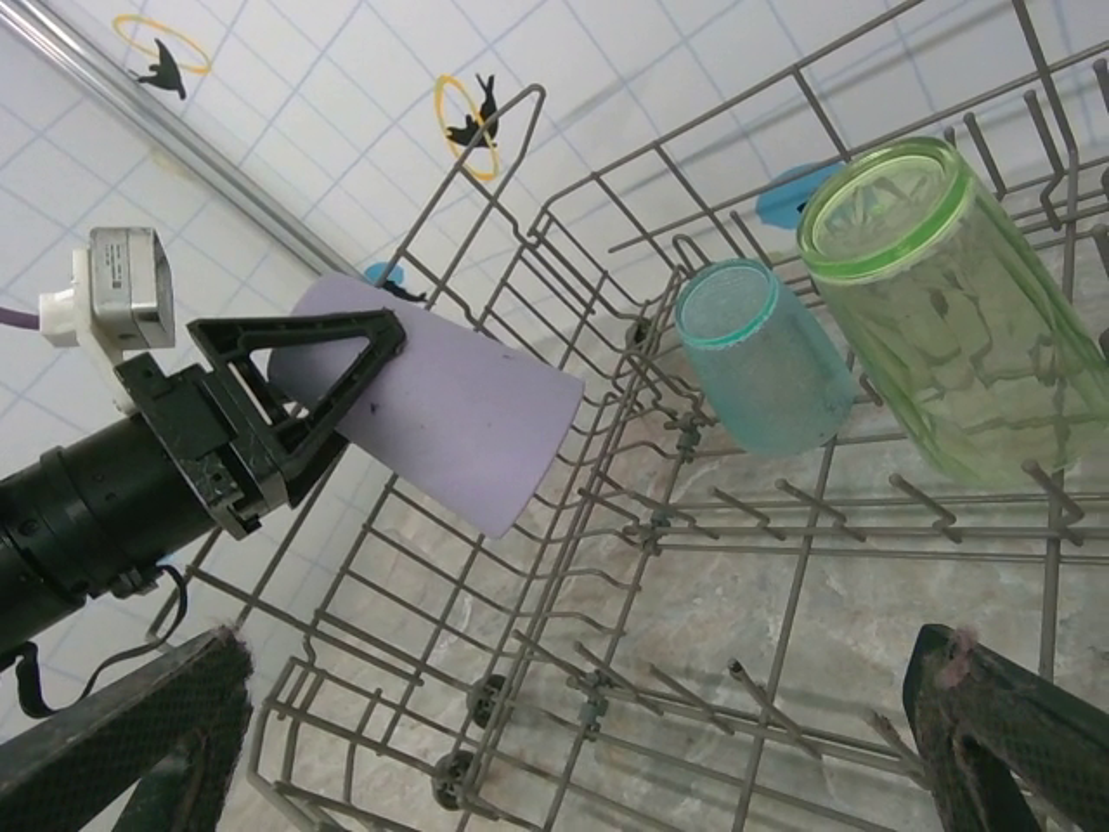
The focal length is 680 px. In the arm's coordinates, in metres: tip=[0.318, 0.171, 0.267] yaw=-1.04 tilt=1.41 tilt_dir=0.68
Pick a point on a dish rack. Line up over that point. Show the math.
Dish rack: at (676, 650)
Going straight down, the gripper lands: below the picture
Error right in the picture ≈ -0.138 m
Error up in the picture ≈ 0.180 m
Picture right, in the arm's axes = (cos(yaw), sin(yaw)) = (cos(-1.04), sin(-1.04)) = (0.506, -0.862)
Picture up, in the arm's axes = (-sin(yaw), cos(yaw)) = (0.862, 0.506)
Move = error right × picture right + error up × picture up = -0.138 × (0.506, -0.862) + 0.180 × (0.862, 0.506) = (0.085, 0.210) m
Target = tip + move = (0.318, 0.171) + (0.085, 0.210) = (0.403, 0.381) m
Distance to move = √(0.085² + 0.210²) = 0.227 m
Lined up before the move (within 0.02 m)? 0.227 ≥ 0.02, so no
